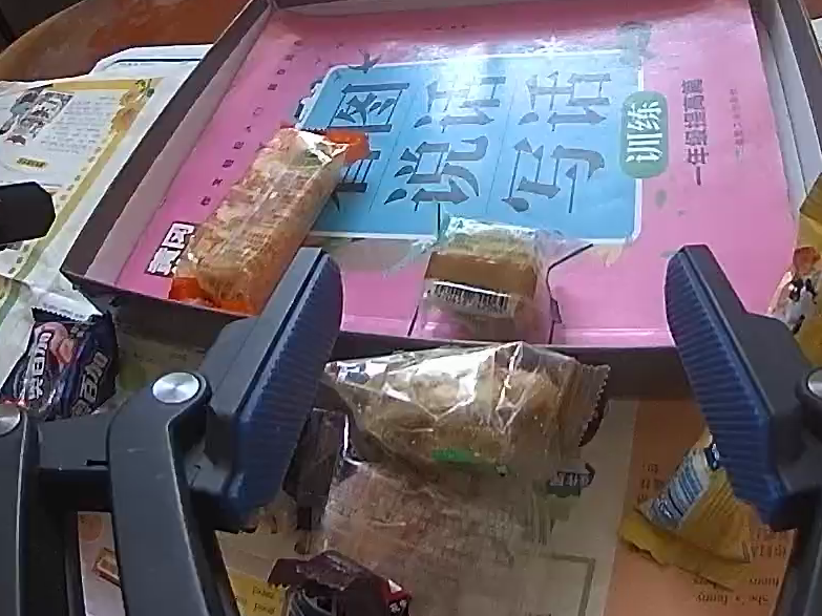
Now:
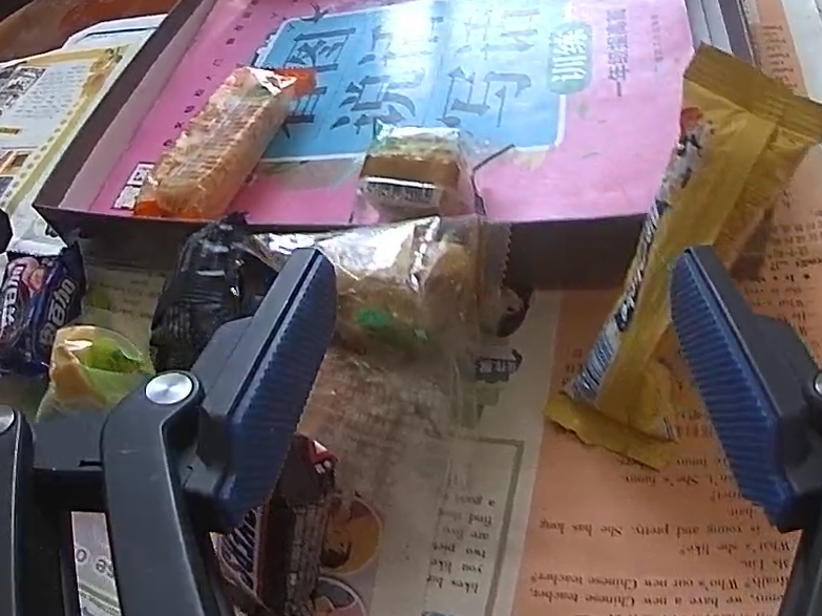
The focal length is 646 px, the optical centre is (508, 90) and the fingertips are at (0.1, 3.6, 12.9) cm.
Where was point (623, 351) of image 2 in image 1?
[713, 488]
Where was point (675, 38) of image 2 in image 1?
[756, 119]
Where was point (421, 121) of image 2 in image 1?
[486, 202]
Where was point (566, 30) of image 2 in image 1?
[639, 102]
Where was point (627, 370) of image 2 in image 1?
[714, 505]
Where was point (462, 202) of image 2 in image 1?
[538, 310]
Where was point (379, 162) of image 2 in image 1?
[447, 262]
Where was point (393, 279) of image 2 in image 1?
[475, 418]
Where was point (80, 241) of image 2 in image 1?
[112, 310]
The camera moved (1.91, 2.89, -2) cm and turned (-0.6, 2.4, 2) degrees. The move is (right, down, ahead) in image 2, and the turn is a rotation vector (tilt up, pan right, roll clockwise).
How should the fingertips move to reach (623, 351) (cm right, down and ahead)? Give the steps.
Match in image 1: (713, 488)
Lens distortion: too large to triangulate
Depth ≈ 15.5 cm
Right of the camera ≈ 3.0 cm
Down from the camera ≈ 6.7 cm
From the fingertips = (right, down, depth) - fingertips = (3.0, 6.7, 15.5) - (0.1, 3.6, 12.9) = (2.9, 3.1, 2.6) cm
Is that point where the fingertips would close? no
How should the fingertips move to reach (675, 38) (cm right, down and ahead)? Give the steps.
Match in image 1: (756, 119)
Lens distortion: small
With the camera's turn undone = (756, 119) rotated by (0.6, -2.4, -2) degrees = (726, 104)
Parallax in y = 104 - 38 = 66 px
Pixels from centre = 104 - 90 = 14 px
Depth = (focal length * move down - pixels from centre * move ahead) / parallax = (646 * 2.89 - 14 * (-2)) / 66 = (1866.94 - (-28)) / 66 = 1894.94 / 66 = 28.7 cm
Right of the camera ≈ 7.6 cm
Down from the camera ≈ -2.4 cm
From the fingertips = (right, down, depth) - fingertips = (7.6, -2.4, 28.7) - (0.1, 3.6, 12.9) = (7.5, -6.0, 15.8) cm
Is that point where the fingertips would close? no
